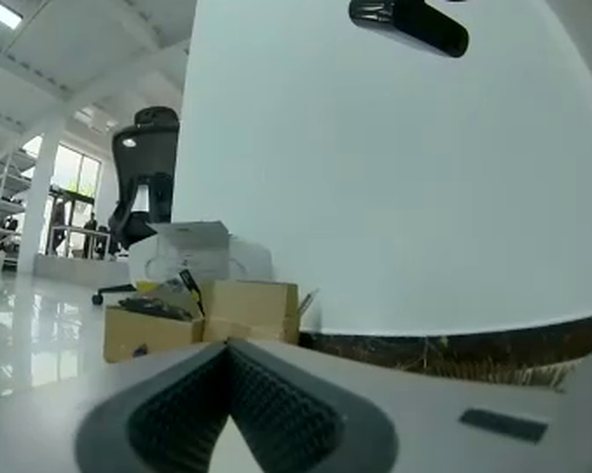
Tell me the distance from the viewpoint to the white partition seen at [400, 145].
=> 67.8 cm
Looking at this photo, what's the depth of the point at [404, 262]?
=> 64.9 cm
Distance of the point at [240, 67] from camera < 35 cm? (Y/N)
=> N
